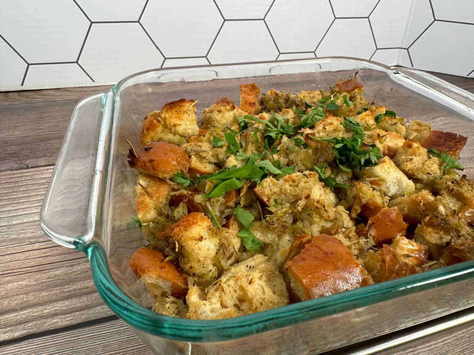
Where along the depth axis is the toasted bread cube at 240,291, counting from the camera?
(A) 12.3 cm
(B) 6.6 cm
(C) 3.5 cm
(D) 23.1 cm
(D) 23.1 cm
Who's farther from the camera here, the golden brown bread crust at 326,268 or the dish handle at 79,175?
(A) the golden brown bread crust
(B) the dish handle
(B) the dish handle
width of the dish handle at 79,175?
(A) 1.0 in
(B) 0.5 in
(A) 1.0 in
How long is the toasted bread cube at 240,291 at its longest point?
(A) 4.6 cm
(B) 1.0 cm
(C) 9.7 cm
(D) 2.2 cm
(A) 4.6 cm
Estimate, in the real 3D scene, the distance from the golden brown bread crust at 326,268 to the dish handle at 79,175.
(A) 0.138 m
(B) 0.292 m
(A) 0.138 m
